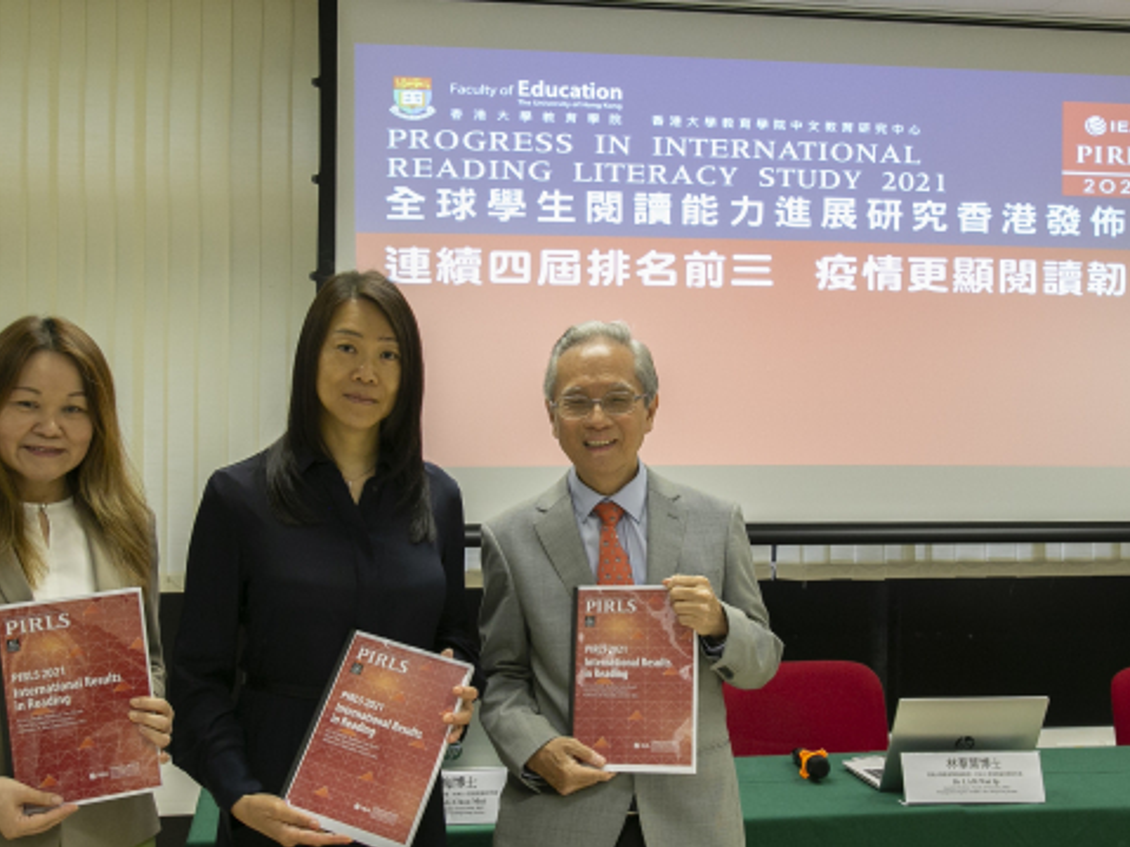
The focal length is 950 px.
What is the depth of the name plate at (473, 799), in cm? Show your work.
Endpoints: (441, 778), (506, 778)
Physical size: about 13.0 cm
Size in pixels = 506 - 441 = 65 px
Distance = focal length * physical size / size in pixels = 950 * 13.0 / 65 = 190.0 cm
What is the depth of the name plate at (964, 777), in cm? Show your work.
Endpoints: (902, 779), (1043, 776)
Physical size: about 29.5 cm
Size in pixels = sqrt((1043 - 902)^2 + (779 - 776)^2) = 141 px
Distance = focal length * physical size / size in pixels = 950 * 29.5 / 141 = 198.8 cm
